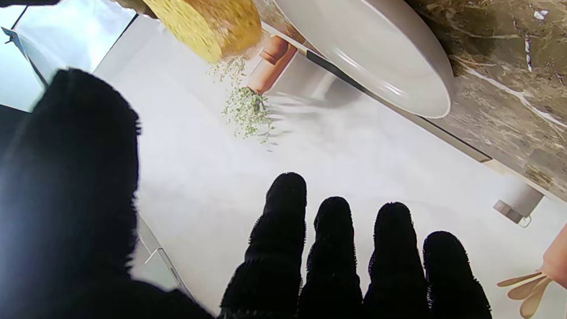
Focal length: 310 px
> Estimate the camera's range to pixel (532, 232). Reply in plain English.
The camera is separated from pixel (532, 232) by 0.50 meters.
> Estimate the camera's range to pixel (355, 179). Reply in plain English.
The camera is separated from pixel (355, 179) by 0.68 meters.
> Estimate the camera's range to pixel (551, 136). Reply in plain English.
The camera is separated from pixel (551, 136) by 0.28 meters.
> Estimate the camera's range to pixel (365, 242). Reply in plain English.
The camera is separated from pixel (365, 242) by 0.63 meters.
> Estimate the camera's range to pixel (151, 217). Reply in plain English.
The camera is separated from pixel (151, 217) by 0.90 meters.
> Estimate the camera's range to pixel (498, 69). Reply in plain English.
The camera is separated from pixel (498, 69) by 0.25 meters.
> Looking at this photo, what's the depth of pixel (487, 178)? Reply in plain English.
The distance between the lens and pixel (487, 178) is 0.56 meters.
